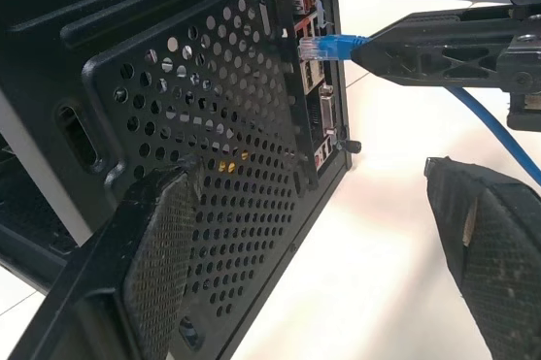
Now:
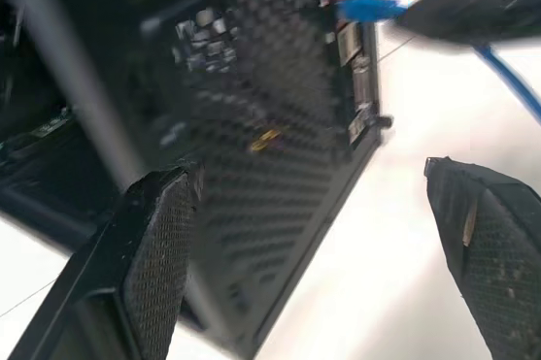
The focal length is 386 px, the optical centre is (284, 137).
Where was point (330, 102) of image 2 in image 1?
[294, 129]
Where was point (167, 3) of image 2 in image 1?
[110, 44]
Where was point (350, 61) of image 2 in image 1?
[315, 89]
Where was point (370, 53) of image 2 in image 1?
[337, 80]
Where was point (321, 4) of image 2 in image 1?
[283, 35]
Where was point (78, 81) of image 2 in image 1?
[11, 125]
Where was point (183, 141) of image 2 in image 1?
[128, 179]
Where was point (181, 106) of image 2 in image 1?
[125, 144]
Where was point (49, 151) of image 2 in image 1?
[18, 170]
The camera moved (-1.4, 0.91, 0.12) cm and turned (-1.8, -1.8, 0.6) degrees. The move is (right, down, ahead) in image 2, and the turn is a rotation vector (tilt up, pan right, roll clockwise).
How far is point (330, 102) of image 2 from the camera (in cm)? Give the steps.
Match in image 1: (294, 129)
Lens distortion: small
With the camera's turn undone = (294, 129) rotated by (1.8, 1.8, -0.6) degrees = (306, 117)
Shift in x = 306 - 330 = -24 px
Pixels from centre = 306 - 284 = 22 px
Depth = (focal length * move right - pixels from centre * move ahead) / shift = (386 * (-1.4) - 22 * 0.12) / (-24) = (-540.4 - 2.64) / (-24) = -543.04 / (-24) = 22.6 cm
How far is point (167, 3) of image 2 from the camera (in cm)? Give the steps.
Match in image 1: (110, 44)
Lens distortion: small
With the camera's turn undone = (110, 44) rotated by (1.8, 1.8, -0.6) degrees = (122, 34)
Shift in x = 122 - 167 = -45 px
Pixels from centre = 122 - 284 = -162 px
Depth = (focal length * move right - pixels from centre * move ahead) / shift = (386 * (-1.4) - (-162) * 0.12) / (-45) = (-540.4 - (-19.44)) / (-45) = -520.96 / (-45) = 11.6 cm
